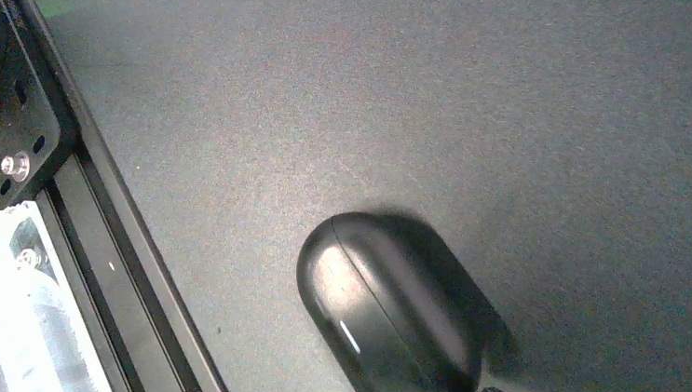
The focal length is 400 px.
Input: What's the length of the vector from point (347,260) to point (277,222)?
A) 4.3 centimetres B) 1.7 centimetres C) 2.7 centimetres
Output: A)
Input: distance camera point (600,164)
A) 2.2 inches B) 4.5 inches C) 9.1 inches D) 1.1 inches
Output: B)
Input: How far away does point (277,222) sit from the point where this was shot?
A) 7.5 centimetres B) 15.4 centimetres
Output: B)
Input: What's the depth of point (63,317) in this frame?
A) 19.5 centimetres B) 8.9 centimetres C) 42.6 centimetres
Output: A)
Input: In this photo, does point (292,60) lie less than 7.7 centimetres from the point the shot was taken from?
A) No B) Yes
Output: A)
